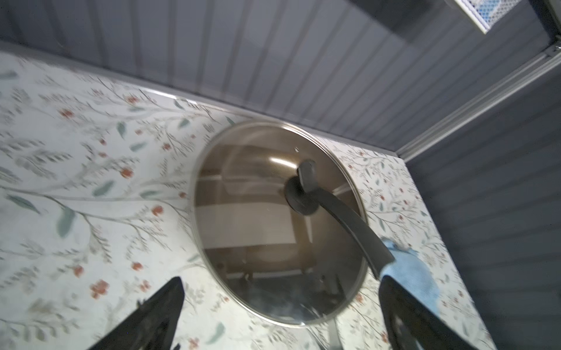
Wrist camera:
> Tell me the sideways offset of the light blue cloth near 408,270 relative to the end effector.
10.5 inches right
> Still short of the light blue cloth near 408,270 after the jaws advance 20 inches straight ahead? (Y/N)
N
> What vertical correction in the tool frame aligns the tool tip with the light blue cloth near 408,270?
10.5 inches down
